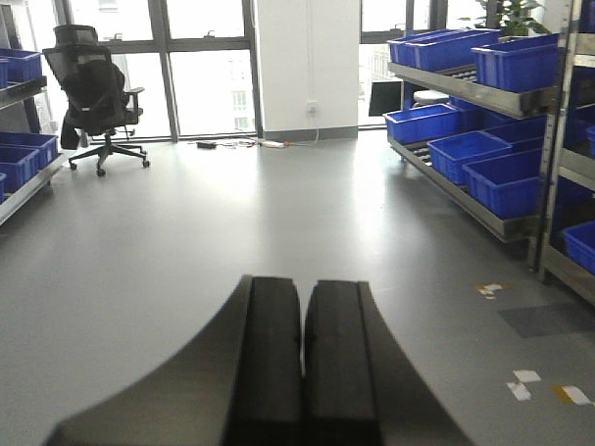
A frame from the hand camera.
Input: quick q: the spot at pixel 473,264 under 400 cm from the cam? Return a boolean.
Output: true
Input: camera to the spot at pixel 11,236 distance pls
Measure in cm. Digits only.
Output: 268.7
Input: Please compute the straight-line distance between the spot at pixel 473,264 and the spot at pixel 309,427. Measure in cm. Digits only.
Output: 221.7
